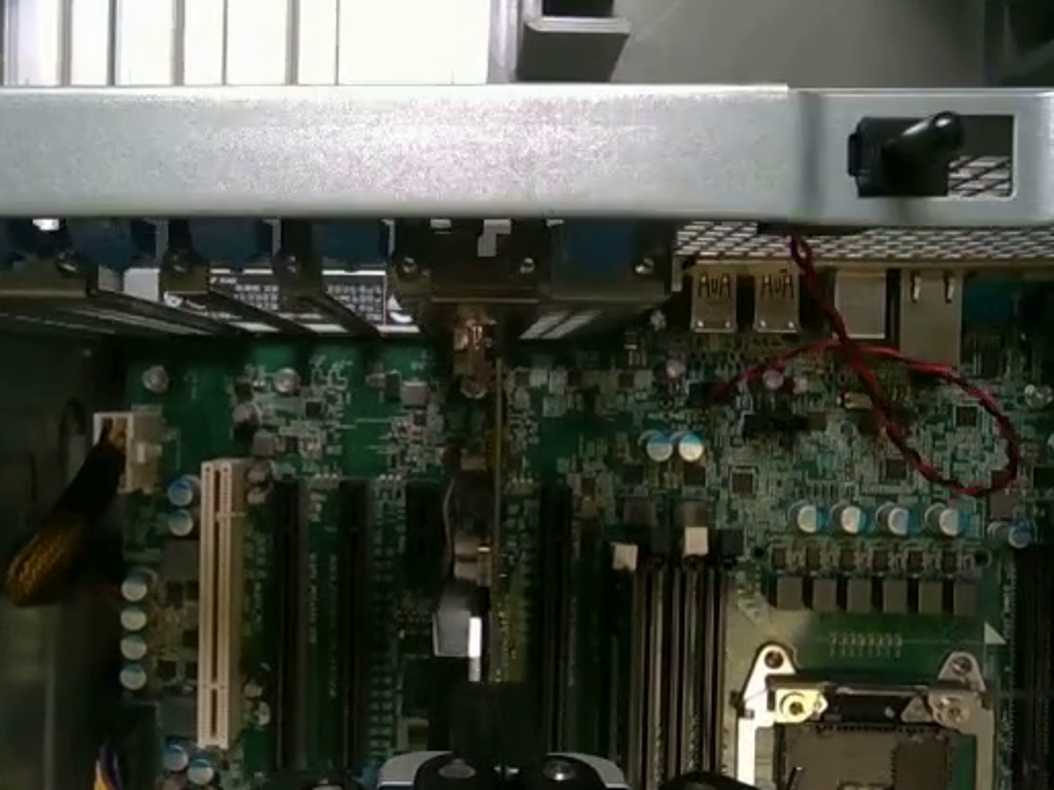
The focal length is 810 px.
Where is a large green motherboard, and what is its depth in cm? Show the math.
Pixel: (728, 585)
Endpoints: (126, 543), (1014, 599)
Size in pixels = √((1014 − 126)² + (599 − 543)²) = 890 px
True size ≈ 27.5 cm
Distance from the camera = focal length × true size / size in pixels = 810 × 27.5 / 890 = 25.0 cm
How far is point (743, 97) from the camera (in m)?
0.098
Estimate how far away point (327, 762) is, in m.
0.250
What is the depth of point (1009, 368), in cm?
24.2
